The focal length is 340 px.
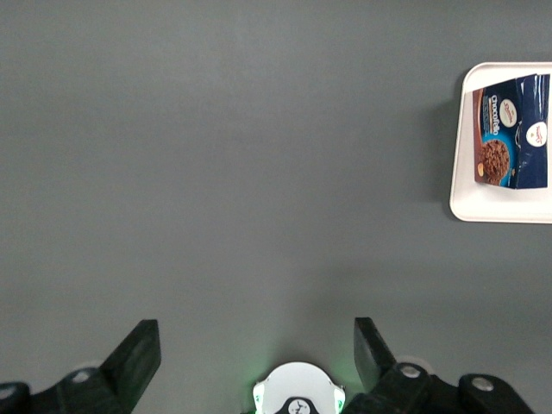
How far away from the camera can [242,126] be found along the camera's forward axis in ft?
1.927

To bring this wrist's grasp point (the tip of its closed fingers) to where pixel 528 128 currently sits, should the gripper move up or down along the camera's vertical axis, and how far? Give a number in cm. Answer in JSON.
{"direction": "up", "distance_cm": 16.0}

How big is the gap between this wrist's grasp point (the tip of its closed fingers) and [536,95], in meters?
0.462

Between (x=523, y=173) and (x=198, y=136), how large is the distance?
0.500 meters

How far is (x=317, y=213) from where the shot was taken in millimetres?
619

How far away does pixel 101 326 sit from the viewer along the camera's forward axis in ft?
2.259

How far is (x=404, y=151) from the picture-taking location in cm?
58.3

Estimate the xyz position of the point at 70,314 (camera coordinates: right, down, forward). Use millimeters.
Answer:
(-428, 212, 683)

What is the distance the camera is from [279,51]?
1.824ft

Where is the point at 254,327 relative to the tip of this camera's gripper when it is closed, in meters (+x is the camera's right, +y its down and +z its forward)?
(-0.038, 0.184, 0.518)

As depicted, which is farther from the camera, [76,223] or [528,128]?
[76,223]

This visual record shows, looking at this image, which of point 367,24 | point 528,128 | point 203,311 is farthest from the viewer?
point 203,311

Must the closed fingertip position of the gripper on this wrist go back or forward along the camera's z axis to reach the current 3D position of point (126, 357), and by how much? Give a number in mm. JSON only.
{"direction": "back", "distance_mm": 43}

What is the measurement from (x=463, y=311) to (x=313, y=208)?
35.5cm

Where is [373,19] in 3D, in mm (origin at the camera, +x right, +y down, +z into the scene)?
(154, -312, 540)

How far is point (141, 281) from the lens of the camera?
66.5cm

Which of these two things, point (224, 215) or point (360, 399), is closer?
point (360, 399)

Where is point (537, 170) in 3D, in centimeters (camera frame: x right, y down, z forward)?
(34.2, -5.4, 43.9)

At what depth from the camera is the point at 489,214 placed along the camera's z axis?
0.591 meters

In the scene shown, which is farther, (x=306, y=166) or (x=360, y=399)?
(x=306, y=166)

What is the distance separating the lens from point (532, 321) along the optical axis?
25.21 inches

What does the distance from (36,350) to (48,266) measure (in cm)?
19.5

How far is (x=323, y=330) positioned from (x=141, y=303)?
0.373 metres

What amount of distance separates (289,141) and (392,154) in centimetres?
18.3

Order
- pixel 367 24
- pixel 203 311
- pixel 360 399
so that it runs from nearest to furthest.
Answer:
1. pixel 360 399
2. pixel 367 24
3. pixel 203 311

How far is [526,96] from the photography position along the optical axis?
0.419m

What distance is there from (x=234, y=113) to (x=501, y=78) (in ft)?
1.459
